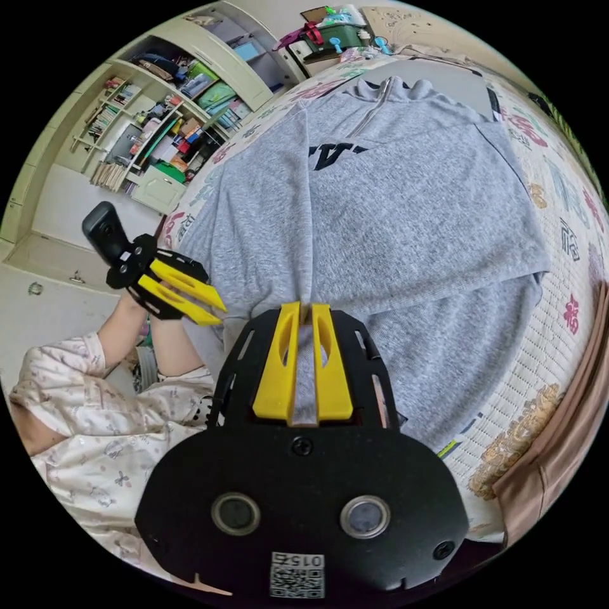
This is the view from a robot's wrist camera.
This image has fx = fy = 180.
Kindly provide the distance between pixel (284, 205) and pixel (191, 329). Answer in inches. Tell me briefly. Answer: approx 13.0 in
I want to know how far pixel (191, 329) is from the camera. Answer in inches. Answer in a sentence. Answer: It's about 14.5 in away.
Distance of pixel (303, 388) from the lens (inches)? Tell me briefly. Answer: Close to 8.8 in.
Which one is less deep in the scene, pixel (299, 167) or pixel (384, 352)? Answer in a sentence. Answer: The closer one is pixel (384, 352).
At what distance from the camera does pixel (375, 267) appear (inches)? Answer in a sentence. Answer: Its depth is about 7.7 in.
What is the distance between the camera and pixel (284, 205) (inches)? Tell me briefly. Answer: Roughly 10.6 in from the viewpoint.
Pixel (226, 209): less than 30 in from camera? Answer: Yes
